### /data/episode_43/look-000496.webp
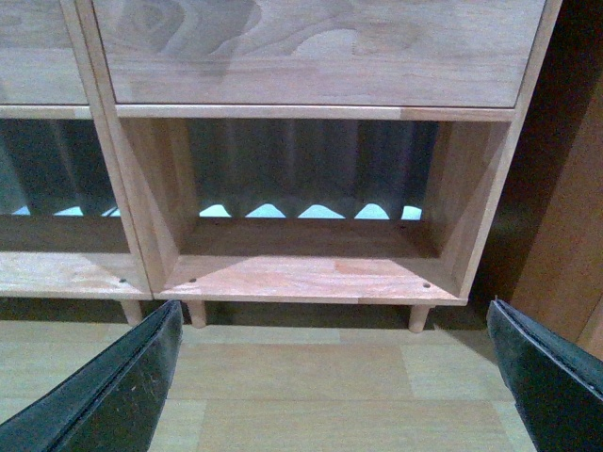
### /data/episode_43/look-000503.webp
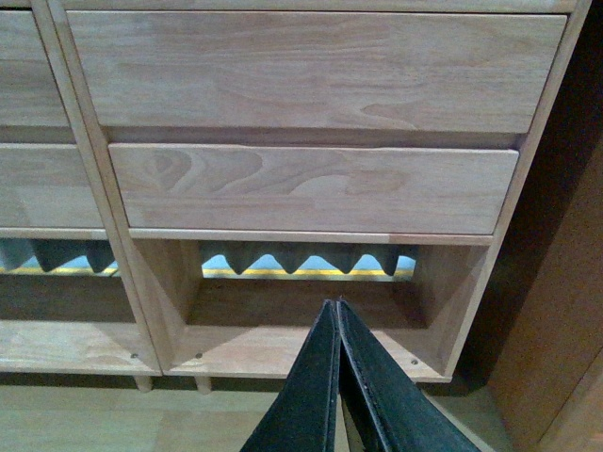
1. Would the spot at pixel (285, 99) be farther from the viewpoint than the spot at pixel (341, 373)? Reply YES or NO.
YES.
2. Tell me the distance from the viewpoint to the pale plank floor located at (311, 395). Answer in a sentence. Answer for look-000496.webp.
The estimated depth of the pale plank floor located at (311, 395) from the camera is 27.3 inches.
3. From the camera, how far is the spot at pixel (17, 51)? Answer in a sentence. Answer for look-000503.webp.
The depth at the spot at pixel (17, 51) is 17.0 inches.
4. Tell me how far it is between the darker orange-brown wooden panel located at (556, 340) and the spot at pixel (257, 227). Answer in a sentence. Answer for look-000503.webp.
The segment joining the darker orange-brown wooden panel located at (556, 340) and the spot at pixel (257, 227) has a length of 20.2 inches.
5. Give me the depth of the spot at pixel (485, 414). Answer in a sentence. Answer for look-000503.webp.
The depth of the spot at pixel (485, 414) is 30.8 inches.
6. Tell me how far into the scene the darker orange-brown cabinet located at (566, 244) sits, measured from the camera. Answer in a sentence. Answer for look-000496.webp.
The camera is separated from the darker orange-brown cabinet located at (566, 244) by 22.5 inches.
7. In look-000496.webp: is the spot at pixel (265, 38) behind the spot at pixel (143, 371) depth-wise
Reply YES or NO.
YES.
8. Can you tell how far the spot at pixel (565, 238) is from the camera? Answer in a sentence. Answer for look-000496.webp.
The spot at pixel (565, 238) appears at a camera distance of 22.5 inches.
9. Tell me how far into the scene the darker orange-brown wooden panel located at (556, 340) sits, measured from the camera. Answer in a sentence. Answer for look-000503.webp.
The distance from the camera to the darker orange-brown wooden panel located at (556, 340) is 23.6 inches.
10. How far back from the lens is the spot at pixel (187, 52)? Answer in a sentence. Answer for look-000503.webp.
Seen from the camera, the spot at pixel (187, 52) lies at a depth of 16.7 inches.
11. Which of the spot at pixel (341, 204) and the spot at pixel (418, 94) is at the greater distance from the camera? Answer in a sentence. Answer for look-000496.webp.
Checking the spot at pixel (341, 204) against the spot at pixel (418, 94), the farther from the camera turns out to be the spot at pixel (341, 204).
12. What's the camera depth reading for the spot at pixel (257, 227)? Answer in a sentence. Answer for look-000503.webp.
The spot at pixel (257, 227) appears at a camera distance of 22.0 inches.
